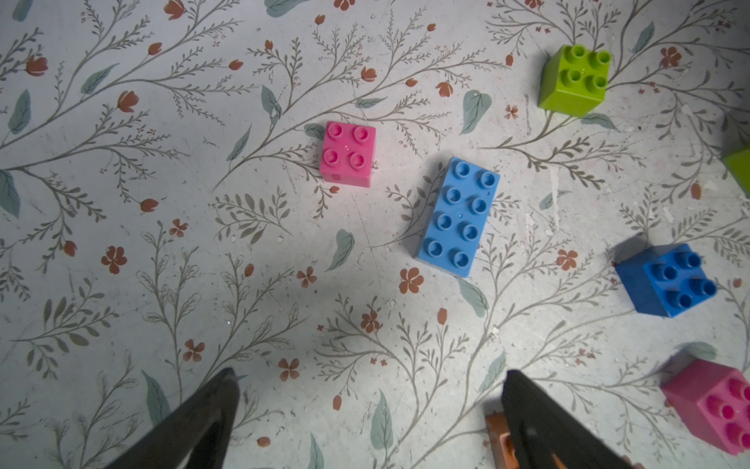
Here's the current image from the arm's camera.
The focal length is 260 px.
**Question:** To guide a person at the camera from the pink brick near (350, 140) to the lego near (576, 72), do I say go right or left?
**Answer:** right

**Question:** Asked which side of the lego near (576, 72) the long blue plastic brick near (449, 246) is on, which answer would be the truth, left or right?
**Answer:** left

**Question:** Judged from the camera's view, is the sentence 'the long blue plastic brick near (449, 246) is not on the gripper's right' true or false?
**Answer:** false

